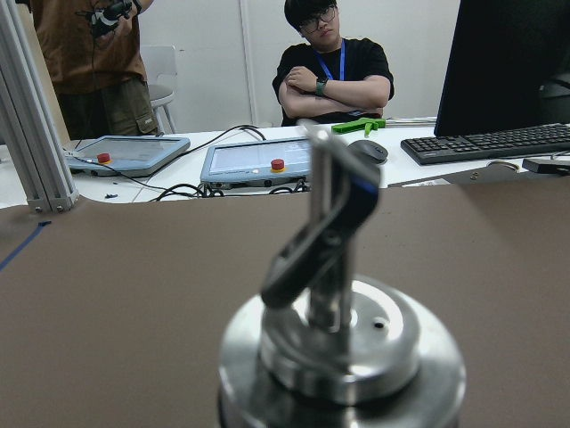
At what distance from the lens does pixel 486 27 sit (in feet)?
1.997

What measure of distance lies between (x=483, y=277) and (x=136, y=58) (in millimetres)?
1497

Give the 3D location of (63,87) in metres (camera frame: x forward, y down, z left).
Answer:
(1.464, -0.444, 0.792)

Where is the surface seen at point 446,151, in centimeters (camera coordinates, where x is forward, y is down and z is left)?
(96.5, -14.4, -37.6)

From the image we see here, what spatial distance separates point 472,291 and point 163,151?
86.3cm

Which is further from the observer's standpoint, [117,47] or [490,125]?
[117,47]

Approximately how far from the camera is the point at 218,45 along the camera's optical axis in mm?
2311

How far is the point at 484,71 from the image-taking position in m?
0.649

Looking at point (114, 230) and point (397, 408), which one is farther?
point (114, 230)

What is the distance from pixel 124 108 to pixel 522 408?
157.0 cm

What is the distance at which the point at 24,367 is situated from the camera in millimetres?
359

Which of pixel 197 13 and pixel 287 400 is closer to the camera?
pixel 287 400

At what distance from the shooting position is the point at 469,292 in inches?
16.04

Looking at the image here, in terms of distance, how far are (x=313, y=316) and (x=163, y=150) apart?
973mm

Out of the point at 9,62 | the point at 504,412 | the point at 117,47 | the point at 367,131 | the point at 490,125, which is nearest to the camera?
the point at 504,412

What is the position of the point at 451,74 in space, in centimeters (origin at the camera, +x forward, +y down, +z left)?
(64.3, -21.6, -25.8)

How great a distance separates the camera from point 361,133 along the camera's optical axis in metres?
1.170

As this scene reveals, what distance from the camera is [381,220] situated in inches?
21.34

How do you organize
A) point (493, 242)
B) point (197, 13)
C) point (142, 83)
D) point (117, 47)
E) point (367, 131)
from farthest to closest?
point (197, 13) > point (142, 83) > point (117, 47) > point (367, 131) > point (493, 242)

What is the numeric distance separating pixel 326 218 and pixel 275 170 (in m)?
0.734

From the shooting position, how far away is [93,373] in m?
0.350

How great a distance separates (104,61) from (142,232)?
115.0 cm

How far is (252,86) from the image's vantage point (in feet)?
7.955
